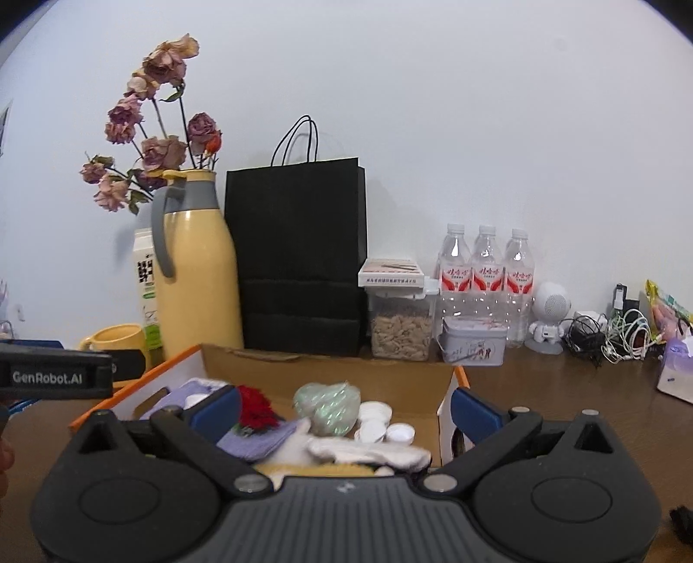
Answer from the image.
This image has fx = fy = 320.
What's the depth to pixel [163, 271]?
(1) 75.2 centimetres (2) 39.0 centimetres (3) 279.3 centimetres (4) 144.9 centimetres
2
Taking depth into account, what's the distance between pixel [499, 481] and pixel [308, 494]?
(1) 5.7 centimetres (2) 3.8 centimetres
2
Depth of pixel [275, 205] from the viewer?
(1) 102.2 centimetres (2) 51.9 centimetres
2
